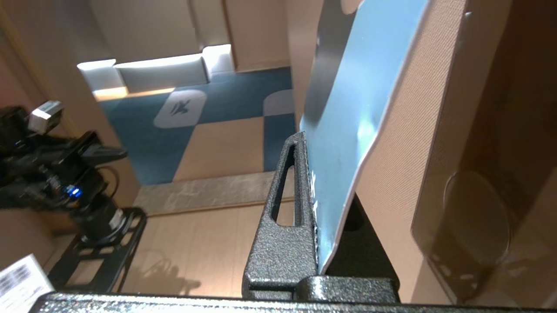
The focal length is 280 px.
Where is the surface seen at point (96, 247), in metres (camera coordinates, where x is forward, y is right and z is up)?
(0.606, -0.399, -0.197)

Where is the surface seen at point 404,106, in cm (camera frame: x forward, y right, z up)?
(19.2, 8.5, 3.4)

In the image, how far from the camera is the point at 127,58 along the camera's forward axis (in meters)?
2.781

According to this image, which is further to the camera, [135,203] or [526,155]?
[135,203]

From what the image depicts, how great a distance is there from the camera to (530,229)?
86mm

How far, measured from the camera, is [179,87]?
115.75 inches

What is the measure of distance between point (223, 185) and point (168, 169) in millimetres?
450

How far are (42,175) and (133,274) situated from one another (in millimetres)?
837

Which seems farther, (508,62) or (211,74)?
(211,74)

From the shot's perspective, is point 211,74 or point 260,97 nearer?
point 260,97

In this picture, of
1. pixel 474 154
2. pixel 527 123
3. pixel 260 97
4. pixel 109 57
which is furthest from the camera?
pixel 109 57

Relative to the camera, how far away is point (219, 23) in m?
2.801

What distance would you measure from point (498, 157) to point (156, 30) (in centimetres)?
309.8

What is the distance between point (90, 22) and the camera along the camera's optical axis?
260.2 cm

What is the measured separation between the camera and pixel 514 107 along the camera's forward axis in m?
0.085

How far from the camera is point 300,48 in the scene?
647 mm

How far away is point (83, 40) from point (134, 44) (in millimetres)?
473

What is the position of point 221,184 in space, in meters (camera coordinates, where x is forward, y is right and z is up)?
(1.533, -0.318, -0.152)

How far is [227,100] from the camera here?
2.481 m

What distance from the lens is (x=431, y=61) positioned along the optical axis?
0.503ft

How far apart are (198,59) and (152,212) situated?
1844 millimetres

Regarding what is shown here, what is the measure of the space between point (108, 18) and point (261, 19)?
142.5cm

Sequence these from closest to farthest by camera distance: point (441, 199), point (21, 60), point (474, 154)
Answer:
point (474, 154)
point (441, 199)
point (21, 60)
